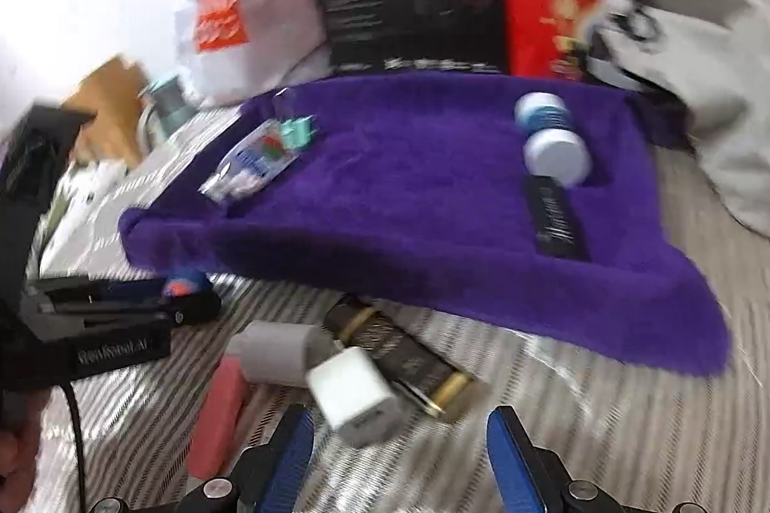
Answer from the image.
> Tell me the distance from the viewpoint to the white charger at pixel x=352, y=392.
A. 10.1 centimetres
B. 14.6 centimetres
B. 14.6 centimetres
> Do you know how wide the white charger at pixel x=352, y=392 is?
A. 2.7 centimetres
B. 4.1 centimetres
A. 2.7 centimetres
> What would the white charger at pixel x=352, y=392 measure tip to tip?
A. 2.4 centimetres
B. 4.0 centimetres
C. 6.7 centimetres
B. 4.0 centimetres
